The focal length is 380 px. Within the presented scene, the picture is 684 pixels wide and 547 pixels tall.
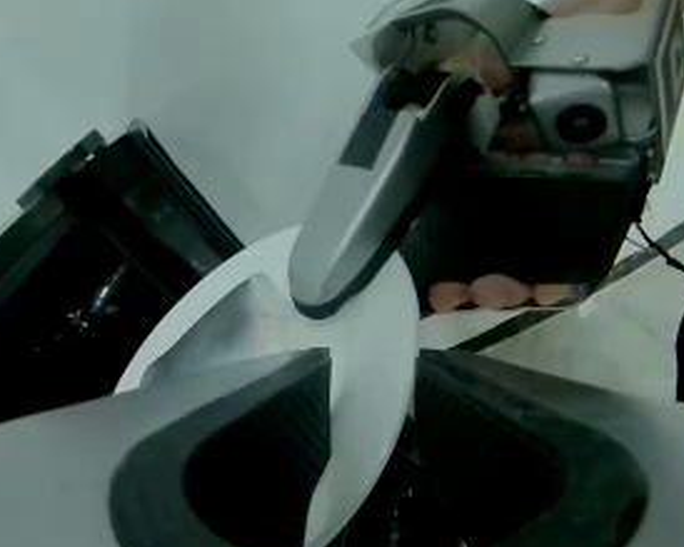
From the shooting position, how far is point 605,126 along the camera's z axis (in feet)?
0.36

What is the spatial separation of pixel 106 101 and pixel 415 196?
635mm

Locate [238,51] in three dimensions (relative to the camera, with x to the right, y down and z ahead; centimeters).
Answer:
(-16.7, -33.6, 50.7)

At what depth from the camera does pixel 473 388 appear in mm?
86

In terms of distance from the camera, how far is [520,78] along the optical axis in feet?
0.38

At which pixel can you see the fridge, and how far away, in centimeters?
(33, 290), 24.7 centimeters

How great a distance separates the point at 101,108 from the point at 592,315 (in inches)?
50.28

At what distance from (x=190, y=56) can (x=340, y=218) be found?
54.2 cm

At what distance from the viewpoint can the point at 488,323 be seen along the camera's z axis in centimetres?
105.9

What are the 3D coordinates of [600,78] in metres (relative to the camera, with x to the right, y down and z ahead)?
(0.084, -0.059, 0.095)

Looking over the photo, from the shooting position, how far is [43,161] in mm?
581

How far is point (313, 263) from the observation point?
5.25 inches

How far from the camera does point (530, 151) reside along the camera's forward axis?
135 mm

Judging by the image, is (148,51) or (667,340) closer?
(148,51)

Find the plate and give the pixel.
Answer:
(360, 363)

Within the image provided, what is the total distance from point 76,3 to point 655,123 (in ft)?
2.35

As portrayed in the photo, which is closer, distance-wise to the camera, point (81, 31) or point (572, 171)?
point (572, 171)

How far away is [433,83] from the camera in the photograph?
135 millimetres

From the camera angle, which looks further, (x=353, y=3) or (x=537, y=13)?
(x=353, y=3)
